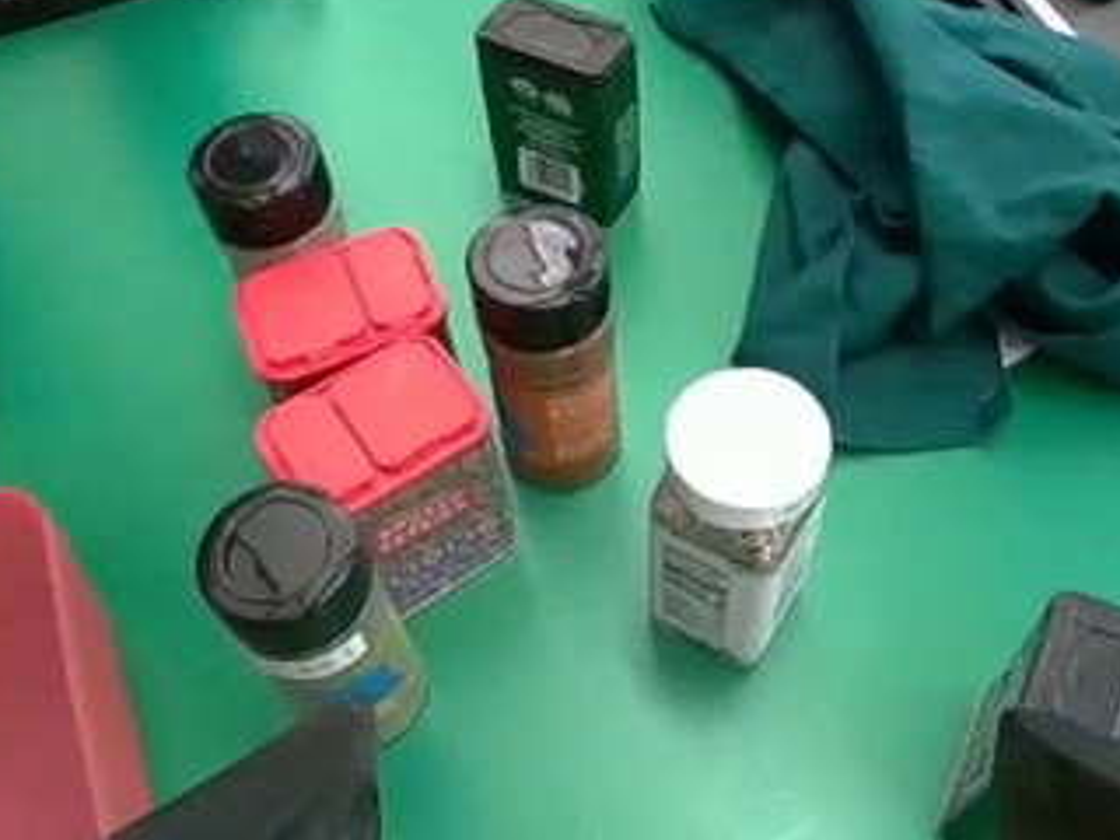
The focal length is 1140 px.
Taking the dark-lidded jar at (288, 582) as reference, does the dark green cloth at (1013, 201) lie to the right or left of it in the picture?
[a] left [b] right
[b]

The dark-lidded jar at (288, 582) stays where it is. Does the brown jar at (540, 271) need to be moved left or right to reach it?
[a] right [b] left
[b]

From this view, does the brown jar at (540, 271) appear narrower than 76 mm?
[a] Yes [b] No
[a]

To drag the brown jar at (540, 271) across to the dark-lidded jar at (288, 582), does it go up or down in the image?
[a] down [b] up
[a]

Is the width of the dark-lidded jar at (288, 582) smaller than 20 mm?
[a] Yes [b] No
[b]

